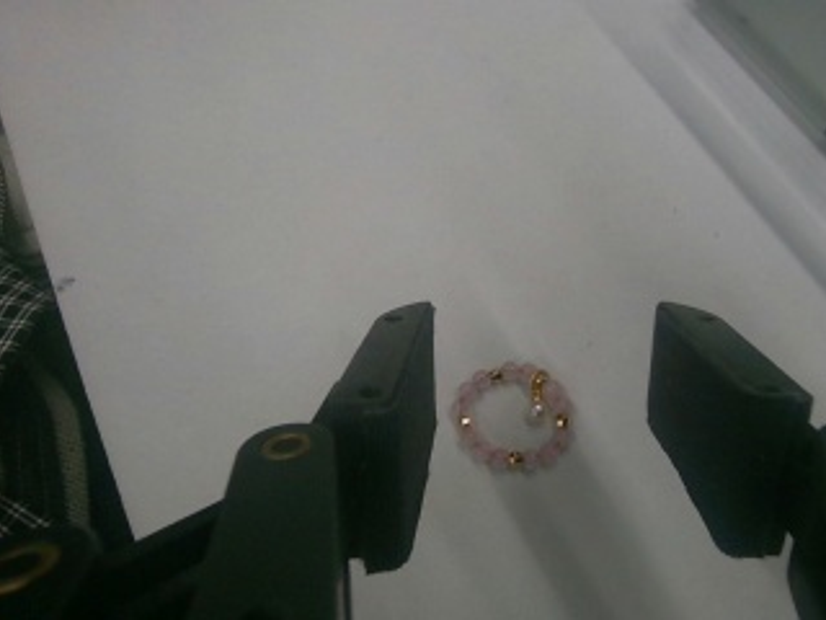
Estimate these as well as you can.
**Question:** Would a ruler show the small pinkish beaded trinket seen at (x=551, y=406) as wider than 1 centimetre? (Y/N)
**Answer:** Y

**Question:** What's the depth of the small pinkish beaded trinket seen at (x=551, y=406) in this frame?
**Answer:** Estimated at 13.6 centimetres.

